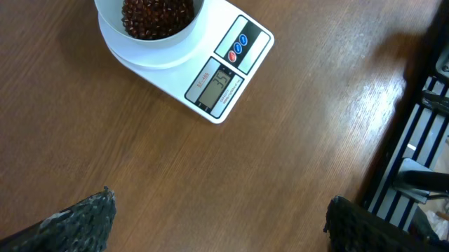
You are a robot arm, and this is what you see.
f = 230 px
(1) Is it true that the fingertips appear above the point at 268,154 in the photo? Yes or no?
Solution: No.
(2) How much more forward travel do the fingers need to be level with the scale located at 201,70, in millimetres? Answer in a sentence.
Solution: The fingertips would come level with the scale located at 201,70 after a forward move of 236 millimetres.
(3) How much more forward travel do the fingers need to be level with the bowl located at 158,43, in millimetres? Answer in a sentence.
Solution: The fingertips would come level with the bowl located at 158,43 after a forward move of 190 millimetres.
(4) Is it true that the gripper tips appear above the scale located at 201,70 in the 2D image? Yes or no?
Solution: No.
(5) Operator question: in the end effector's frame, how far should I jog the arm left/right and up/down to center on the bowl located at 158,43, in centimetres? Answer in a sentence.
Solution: Aligning the claw with the bowl located at 158,43 in the tool frame takes 7.2 centimetres left and 4.5 centimetres up.
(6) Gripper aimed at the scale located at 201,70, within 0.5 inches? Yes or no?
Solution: no
